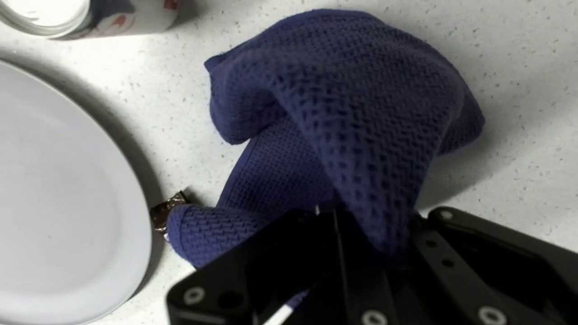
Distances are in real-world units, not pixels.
Please determine how far apart the point at x=175, y=78 and the point at x=31, y=177 are. Answer in a sentence.
=> Taking depth into account, the point at x=175, y=78 and the point at x=31, y=177 are 15.5 cm apart.
I need to know: is the point at x=31, y=177 over 47 cm from the camera? (yes/no)
=> No
what depth is the point at x=565, y=15 at
Answer in a sentence.
=> In this image, the depth of the point at x=565, y=15 is roughly 22.5 cm.
